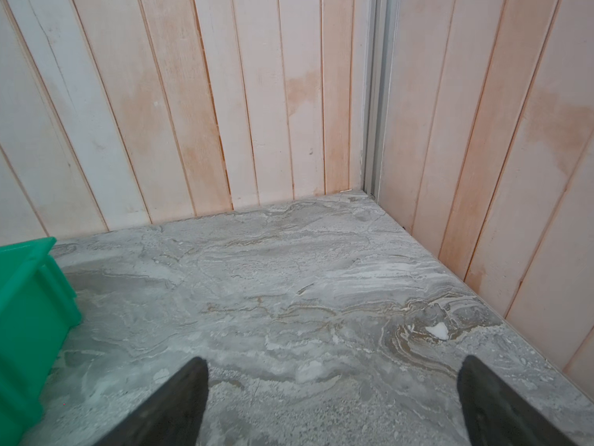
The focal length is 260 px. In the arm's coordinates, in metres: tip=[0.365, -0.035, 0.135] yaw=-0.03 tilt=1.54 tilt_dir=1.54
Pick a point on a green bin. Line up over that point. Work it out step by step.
Green bin: pixel (27, 309)
Going straight down, the gripper lands: below the image
Offset right in the image ≈ -0.242 m
Offset up in the image ≈ 0.095 m
Image right, in the arm's axes = (cos(yaw), sin(yaw)) = (cos(-0.03), sin(-0.03)) = (1.000, -0.030)
Image up, in the arm's axes = (-sin(yaw), cos(yaw)) = (0.030, 1.000)
Move = offset right * image right + offset up * image up = -0.242 * (1.000, -0.030) + 0.095 * (0.030, 1.000) = (-0.239, 0.102) m
New position = tip + move = (0.365, -0.035) + (-0.239, 0.102) = (0.126, 0.067) m
Distance to move = sqrt((-0.239)^2 + 0.102^2) = 0.260 m
Already lined up (within 0.02 m)? 0.260 >= 0.02, so no
